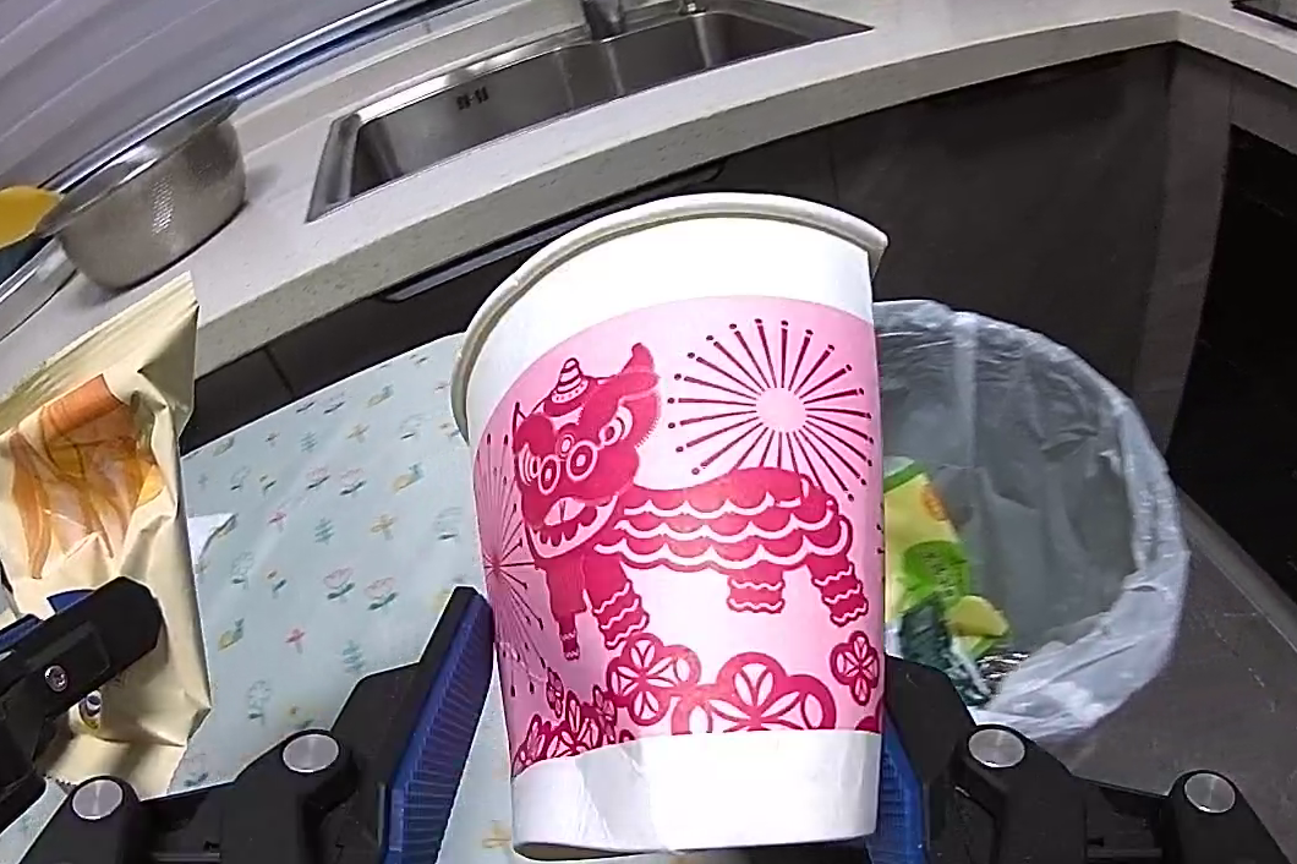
[request] How much jaw opening does the pink paper cup at pixel (665, 398) require? Use inches.
[reply] 2.2 in.
[request] What's the straight distance from the snack bag at pixel (74, 464) over to the pink paper cup at pixel (665, 398)? Use inches.
[reply] 6.7 in.
[request] Need to know the nearer one: the snack bag at pixel (74, 464) or the trash bin at pixel (1052, 481).
[reply] The snack bag.
